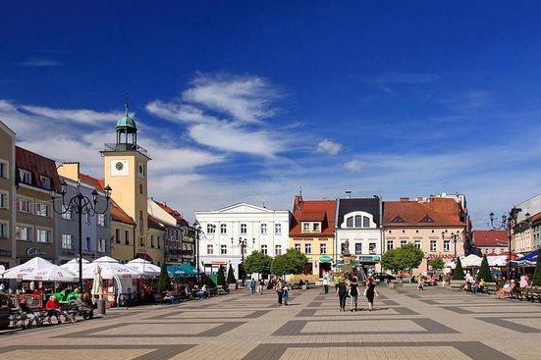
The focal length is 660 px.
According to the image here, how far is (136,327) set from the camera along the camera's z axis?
22198 millimetres

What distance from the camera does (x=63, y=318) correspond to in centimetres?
2604

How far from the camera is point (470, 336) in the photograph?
657 inches

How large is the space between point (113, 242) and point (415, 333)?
49941mm

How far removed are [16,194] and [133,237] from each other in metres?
21.9

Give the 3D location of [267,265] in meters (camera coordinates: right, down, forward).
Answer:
(-0.32, 9.20, 71.05)

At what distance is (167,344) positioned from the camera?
16591 millimetres

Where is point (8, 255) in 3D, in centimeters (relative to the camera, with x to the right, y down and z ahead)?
(-1818, 525, 4592)

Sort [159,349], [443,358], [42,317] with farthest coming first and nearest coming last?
[42,317], [159,349], [443,358]

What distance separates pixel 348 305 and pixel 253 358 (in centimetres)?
1811

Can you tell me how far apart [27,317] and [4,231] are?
25.6m

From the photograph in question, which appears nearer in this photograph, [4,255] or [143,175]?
[4,255]

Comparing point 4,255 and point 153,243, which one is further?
point 153,243

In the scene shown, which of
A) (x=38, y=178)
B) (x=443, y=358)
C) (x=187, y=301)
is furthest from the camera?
(x=38, y=178)

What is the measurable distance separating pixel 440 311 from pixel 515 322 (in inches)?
227

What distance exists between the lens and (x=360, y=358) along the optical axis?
13368 mm

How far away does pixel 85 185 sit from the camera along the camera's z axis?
198 feet

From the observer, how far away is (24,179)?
49716 millimetres

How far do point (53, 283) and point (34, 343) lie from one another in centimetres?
2772

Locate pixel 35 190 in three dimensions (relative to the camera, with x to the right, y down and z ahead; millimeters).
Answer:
(-17920, 827, 50553)

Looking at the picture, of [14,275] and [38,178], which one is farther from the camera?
[38,178]

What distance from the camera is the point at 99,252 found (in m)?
60.6

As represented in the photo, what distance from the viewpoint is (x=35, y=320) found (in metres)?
23.1
